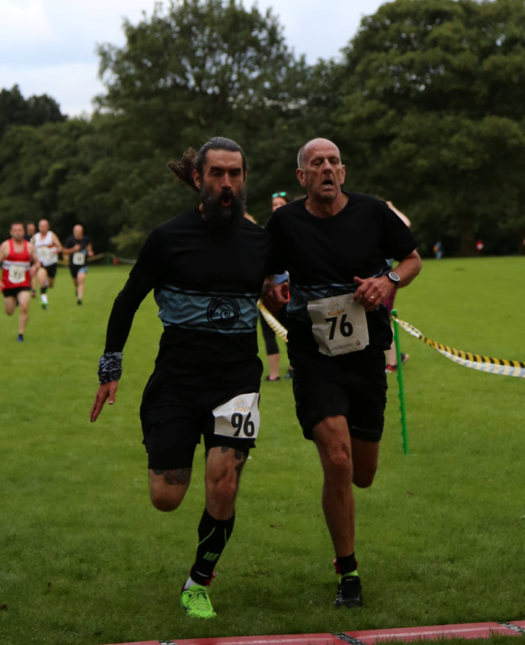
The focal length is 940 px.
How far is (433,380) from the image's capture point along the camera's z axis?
1268cm

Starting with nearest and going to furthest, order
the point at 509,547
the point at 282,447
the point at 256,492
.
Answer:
the point at 509,547, the point at 256,492, the point at 282,447

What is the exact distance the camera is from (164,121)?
2275 inches

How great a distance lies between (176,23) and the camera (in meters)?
58.9

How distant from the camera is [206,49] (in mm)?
58538

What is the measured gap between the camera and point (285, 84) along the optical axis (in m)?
57.6

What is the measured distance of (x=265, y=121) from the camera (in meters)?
57.3

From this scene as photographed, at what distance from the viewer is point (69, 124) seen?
7692 cm

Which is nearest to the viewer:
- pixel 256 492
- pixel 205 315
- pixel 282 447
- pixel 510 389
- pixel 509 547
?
pixel 205 315

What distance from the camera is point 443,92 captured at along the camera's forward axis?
5438cm

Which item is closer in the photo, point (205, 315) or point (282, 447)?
point (205, 315)

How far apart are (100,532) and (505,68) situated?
48793 mm

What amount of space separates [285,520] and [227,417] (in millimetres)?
2172

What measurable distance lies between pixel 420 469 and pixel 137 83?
53125 mm

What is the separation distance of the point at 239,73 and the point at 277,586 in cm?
5561

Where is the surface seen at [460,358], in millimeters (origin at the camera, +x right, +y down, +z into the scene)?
(1747, 319, 8291)

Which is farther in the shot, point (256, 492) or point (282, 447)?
point (282, 447)

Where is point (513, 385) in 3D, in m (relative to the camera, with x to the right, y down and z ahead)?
(3.27, 0.82, 12.24)

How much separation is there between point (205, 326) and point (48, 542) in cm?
232

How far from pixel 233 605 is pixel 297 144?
168 feet

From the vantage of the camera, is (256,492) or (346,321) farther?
(256,492)

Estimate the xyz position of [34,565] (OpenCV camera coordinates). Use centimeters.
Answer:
(-138, 147, 568)

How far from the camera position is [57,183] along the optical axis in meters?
75.8
